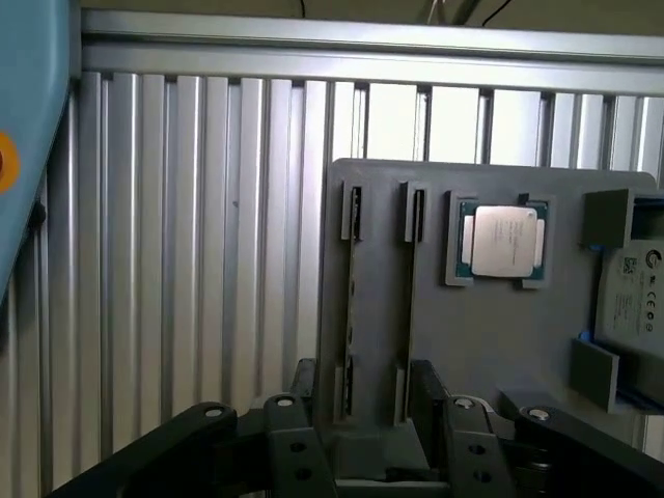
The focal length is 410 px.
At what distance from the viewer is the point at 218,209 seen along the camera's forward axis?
0.261 metres

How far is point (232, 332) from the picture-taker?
0.266 meters

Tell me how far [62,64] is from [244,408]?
0.226 metres

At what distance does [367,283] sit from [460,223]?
6.7 cm

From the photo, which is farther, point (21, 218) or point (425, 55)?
point (425, 55)

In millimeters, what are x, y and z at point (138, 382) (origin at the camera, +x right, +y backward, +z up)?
(-127, -267, -85)

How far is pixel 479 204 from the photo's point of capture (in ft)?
0.801

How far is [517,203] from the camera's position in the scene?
25.4 cm

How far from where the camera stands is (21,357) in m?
0.264

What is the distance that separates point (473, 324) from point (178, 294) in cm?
19.0

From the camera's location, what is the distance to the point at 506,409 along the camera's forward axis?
256mm

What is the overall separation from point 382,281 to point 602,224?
133 millimetres

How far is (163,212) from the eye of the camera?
0.857 ft

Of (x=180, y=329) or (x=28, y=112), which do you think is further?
(x=180, y=329)

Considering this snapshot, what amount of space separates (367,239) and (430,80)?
0.108 meters

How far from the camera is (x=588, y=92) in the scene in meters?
0.260

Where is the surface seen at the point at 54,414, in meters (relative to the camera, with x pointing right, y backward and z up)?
(-0.183, -0.267, -0.106)

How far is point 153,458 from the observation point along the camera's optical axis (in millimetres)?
79

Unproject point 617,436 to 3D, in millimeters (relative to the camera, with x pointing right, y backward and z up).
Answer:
(188, -265, -120)

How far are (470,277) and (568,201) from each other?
0.080 meters
